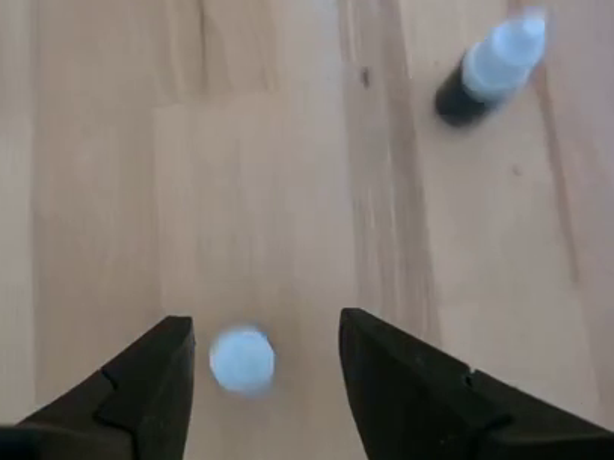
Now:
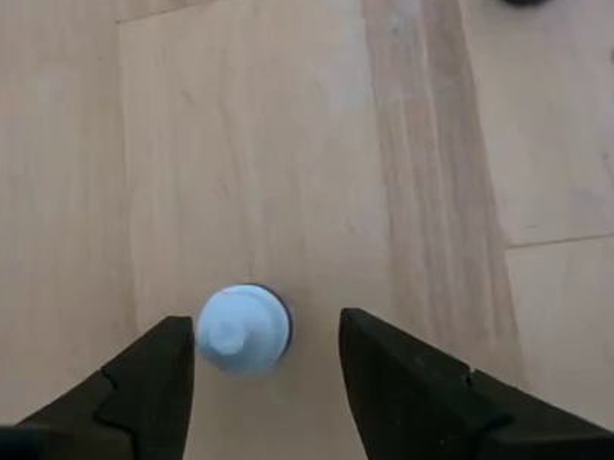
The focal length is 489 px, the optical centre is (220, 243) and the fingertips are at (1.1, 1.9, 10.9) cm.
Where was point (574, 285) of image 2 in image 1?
[483, 332]
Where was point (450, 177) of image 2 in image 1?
[402, 247]
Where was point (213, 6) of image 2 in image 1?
[232, 100]
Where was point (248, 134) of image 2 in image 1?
[255, 202]
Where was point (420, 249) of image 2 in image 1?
[378, 299]
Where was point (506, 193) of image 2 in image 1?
[440, 262]
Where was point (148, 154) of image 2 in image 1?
[175, 210]
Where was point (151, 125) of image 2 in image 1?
[179, 189]
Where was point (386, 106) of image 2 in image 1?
[360, 191]
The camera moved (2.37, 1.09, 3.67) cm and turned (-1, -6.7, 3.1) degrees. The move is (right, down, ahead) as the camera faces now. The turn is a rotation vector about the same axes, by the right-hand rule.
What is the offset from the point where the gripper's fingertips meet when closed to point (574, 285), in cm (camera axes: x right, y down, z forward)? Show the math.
Same point in image 1: (483, 332)
Lens distortion: small
Corrected for the turn = (483, 332) rotated by (1, 6.7, -3.1) degrees = (566, 313)
Shift in y = 313 - 285 = 28 px
Pixels from centre = 313 - 243 = 70 px
Depth = (focal length × move down - pixels from centre × move ahead) / shift = (489 × 1.09 - 70 × 3.67) / 28 = (533.01 - 256.9) / 28 = 276.11 / 28 = 9.9 cm
Right of the camera = (x - centre x) × depth / focal length = (574 - 220) × 9.9 / 489 = 7.2 cm
Down from the camera = (y - centre y) × depth / focal length = (285 - 243) × 9.9 / 489 = 0.9 cm
Offset = (right, down, depth) - fingertips = (7.2, 0.9, 9.9) - (1.1, 1.9, 10.9) = (6.1, -1.0, -1.0) cm
Between the fingers? no
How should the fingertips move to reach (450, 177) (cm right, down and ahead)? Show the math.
Same point in image 1: (402, 247)
Lens distortion: small
Corrected for the turn = (402, 247) rotated by (1, 6.7, -3.1) degrees = (470, 226)
Shift in y = 226 - 177 = 49 px
Pixels from centre = 226 - 243 = -17 px
Depth = (focal length × move down - pixels from centre × move ahead) / shift = (489 × 1.09 - (-17) × 3.67) / 49 = (533.01 - (-62.39)) / 49 = 595.4 / 49 = 12.2 cm
Right of the camera = (x - centre x) × depth / focal length = (450 - 220) × 12.2 / 489 = 5.7 cm
Down from the camera = (y - centre y) × depth / focal length = (177 - 243) × 12.2 / 489 = -1.6 cm
Offset = (right, down, depth) - fingertips = (5.7, -1.6, 12.2) - (1.1, 1.9, 10.9) = (4.6, -3.5, 1.3) cm
Between the fingers? no
